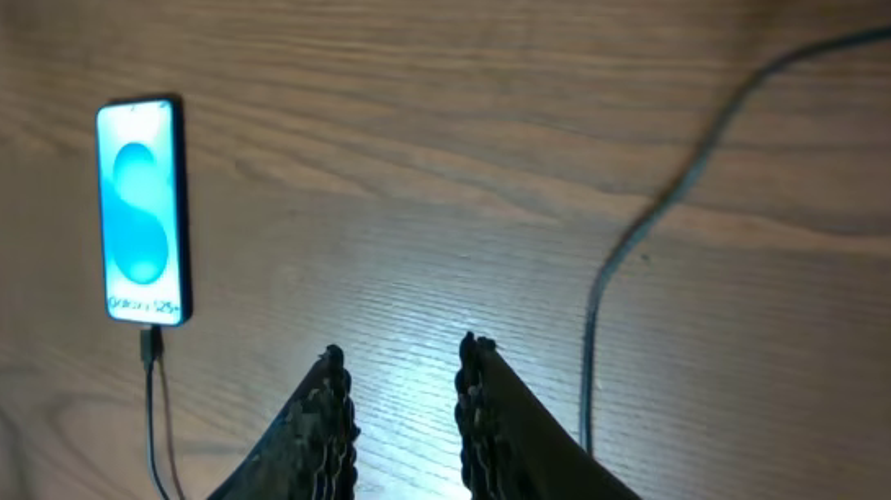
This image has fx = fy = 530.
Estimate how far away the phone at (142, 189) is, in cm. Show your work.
Physical size ≈ 15.9 cm
Endpoints: (137, 98), (150, 323)
Size in pixels = sqrt((150 - 137)^2 + (323 - 98)^2) = 225 px
Depth = focal length * physical size / size in pixels = 530 * 15.9 / 225 = 37.5 cm
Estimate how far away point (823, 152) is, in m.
0.236
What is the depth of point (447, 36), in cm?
29.6
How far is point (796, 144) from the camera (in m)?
0.240
